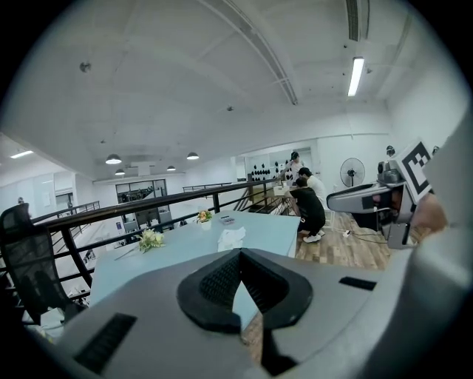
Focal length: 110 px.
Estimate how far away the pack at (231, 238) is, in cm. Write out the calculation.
Physical span ≈ 13.4 cm
Opposite edges: (217, 241), (244, 237)
Apparent span = √((244 − 217)² + (241 − 237)²) = 27 px
Distance from the camera = focal length × physical span / apparent span = 110 × 13.4 / 27 = 54.6 cm
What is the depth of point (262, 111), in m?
3.394
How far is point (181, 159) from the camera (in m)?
5.762
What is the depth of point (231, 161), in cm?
468.8
